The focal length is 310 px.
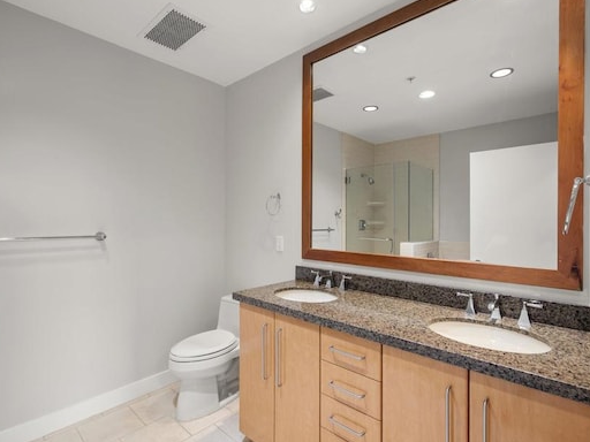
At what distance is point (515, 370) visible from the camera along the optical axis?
86 cm

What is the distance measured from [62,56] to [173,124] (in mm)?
773

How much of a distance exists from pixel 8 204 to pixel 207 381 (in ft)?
5.32

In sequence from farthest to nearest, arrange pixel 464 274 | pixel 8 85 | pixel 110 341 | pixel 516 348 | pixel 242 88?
pixel 242 88 → pixel 110 341 → pixel 8 85 → pixel 464 274 → pixel 516 348

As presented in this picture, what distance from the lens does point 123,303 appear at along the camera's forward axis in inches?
89.1

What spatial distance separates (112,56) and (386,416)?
2.69 metres

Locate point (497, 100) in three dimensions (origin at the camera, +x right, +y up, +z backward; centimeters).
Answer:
(93, 55, -138)

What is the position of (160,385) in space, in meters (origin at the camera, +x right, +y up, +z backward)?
(-1.03, -1.26, -2.44)

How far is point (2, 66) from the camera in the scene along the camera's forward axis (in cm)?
177

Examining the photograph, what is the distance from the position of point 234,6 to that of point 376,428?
2.20 meters

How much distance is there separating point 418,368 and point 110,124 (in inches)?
93.2

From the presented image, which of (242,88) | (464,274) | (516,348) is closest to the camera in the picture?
(516,348)

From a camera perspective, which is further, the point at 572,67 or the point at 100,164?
the point at 100,164

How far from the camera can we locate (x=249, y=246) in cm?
262

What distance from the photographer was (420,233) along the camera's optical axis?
162 cm

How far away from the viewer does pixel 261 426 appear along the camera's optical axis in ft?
5.48

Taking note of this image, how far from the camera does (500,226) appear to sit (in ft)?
4.57

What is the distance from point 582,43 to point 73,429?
327 cm

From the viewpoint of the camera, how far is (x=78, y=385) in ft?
6.76

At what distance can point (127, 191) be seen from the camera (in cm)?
227

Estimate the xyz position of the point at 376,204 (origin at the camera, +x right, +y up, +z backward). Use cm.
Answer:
(49, 10, -185)

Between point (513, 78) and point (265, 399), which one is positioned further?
point (265, 399)

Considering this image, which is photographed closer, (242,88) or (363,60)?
(363,60)
